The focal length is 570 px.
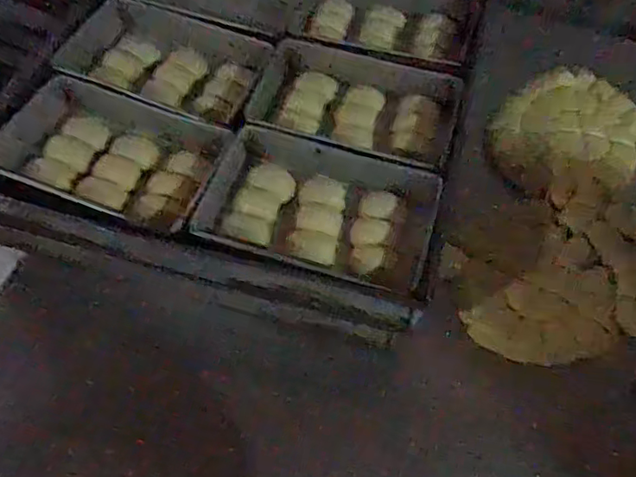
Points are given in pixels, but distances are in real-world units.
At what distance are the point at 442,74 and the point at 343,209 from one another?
0.654 feet

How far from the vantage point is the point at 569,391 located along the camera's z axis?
536mm

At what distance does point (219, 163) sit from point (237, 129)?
1.69 inches

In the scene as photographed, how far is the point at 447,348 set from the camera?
0.56m

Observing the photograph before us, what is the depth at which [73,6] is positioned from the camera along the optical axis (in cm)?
62.4

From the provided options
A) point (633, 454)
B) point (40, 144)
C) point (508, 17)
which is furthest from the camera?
point (508, 17)

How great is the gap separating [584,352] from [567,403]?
0.06m

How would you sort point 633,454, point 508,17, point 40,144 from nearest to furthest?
1. point 633,454
2. point 40,144
3. point 508,17

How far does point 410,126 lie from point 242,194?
190 mm

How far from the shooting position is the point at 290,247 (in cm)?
54.3

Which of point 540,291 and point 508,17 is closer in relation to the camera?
point 540,291

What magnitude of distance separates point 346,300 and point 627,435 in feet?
0.92

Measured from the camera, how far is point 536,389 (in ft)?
1.77

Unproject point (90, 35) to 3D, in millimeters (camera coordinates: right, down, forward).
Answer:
(-248, -221, 632)

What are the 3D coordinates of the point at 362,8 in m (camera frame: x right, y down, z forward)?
(0.055, -0.282, 0.702)

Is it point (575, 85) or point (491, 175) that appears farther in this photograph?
point (575, 85)

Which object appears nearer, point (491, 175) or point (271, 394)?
point (271, 394)

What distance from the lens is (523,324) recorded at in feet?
1.87

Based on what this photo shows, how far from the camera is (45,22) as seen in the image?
598 millimetres

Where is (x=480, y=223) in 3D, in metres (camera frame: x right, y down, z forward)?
(0.173, -0.016, 0.609)

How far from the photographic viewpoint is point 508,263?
597 mm

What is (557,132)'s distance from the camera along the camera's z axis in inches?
26.72

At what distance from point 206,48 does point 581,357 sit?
538mm
